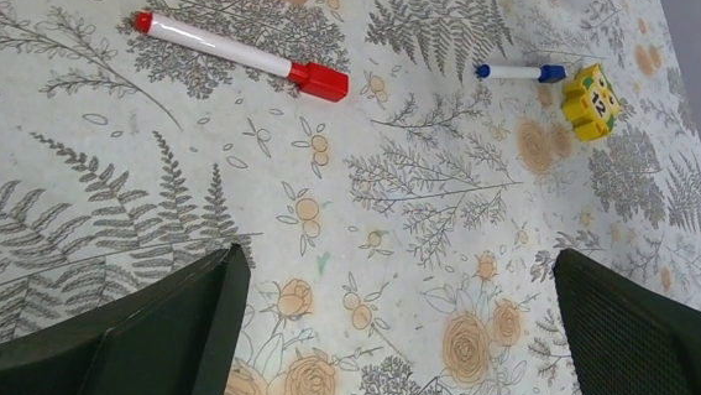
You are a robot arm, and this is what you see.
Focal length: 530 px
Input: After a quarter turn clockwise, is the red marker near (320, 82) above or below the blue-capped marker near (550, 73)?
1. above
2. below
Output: 1
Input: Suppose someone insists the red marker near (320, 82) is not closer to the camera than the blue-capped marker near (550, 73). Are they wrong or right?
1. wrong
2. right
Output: 1
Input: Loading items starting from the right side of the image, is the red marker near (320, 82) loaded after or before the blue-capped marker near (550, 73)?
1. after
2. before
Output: 1
